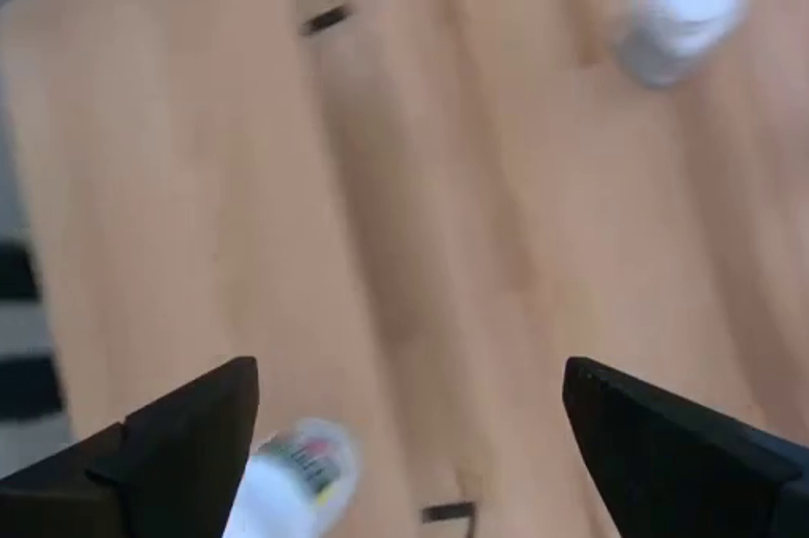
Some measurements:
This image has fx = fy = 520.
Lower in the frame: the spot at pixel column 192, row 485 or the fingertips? the spot at pixel column 192, row 485
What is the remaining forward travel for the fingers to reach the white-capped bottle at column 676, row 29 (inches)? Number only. 8.6
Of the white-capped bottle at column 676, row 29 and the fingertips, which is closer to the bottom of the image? the fingertips
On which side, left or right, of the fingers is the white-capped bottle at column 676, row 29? right
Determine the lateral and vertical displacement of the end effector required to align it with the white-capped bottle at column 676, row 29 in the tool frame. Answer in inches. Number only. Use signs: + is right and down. (6.3, -3.6)
